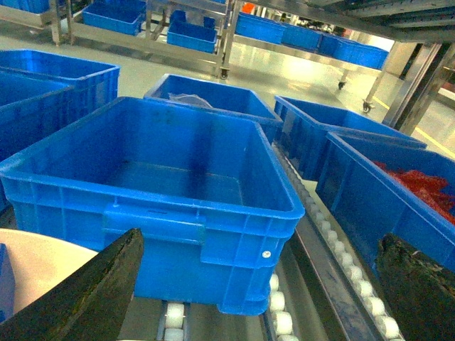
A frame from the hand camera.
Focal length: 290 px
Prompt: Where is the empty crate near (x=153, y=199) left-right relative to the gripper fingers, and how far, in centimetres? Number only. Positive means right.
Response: -9.0

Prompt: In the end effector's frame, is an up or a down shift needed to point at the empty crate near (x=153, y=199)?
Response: down

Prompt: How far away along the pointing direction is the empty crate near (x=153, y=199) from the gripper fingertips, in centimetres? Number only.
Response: 15.7

